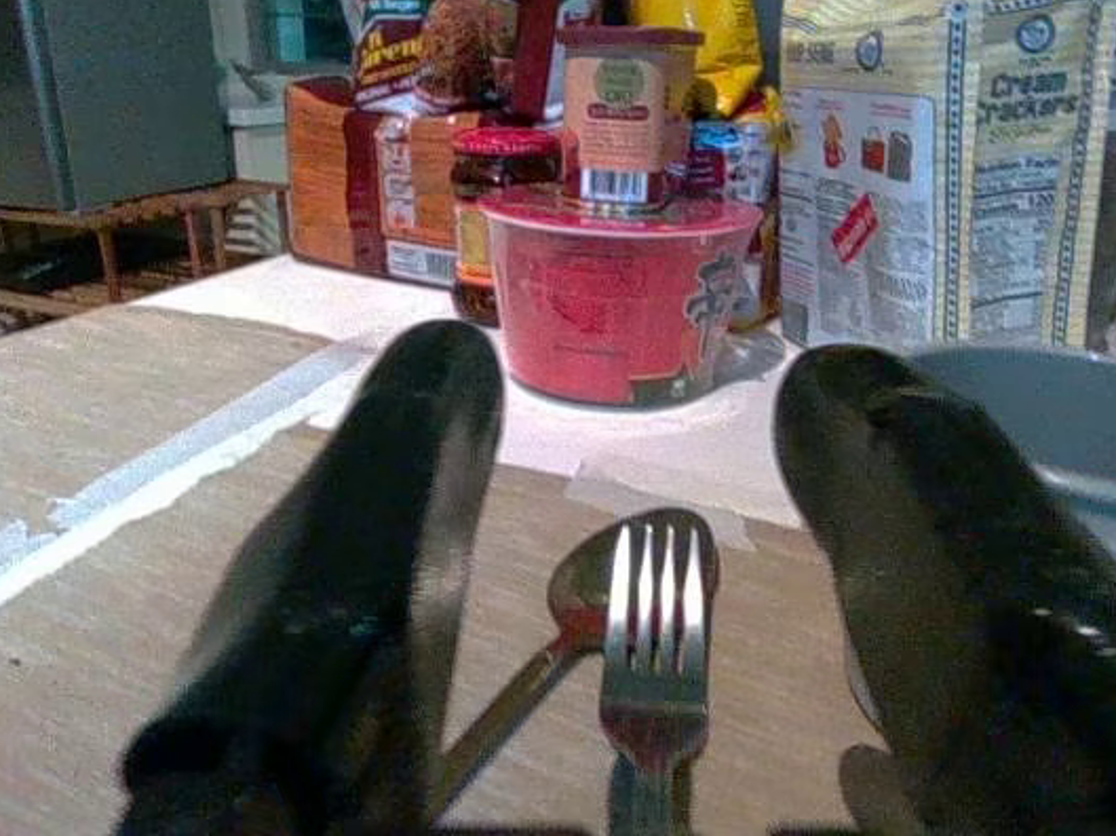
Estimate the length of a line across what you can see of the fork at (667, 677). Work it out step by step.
Real size ~ 2.4 cm
Edge pixels: (604, 677), (705, 677)
Apparent size = 705 - 604 = 101 px
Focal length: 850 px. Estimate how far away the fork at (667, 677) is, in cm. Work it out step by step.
Depth = focal length * real size / apparent size = 850 * 2.4 / 101 = 20.2 cm
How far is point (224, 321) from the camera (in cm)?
46.1
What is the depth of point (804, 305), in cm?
43.8
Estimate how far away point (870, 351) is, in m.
0.098
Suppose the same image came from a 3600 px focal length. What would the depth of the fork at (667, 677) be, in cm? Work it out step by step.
Depth = focal length * real size / apparent size = 3600 * 2.4 / 101 = 85.5 cm
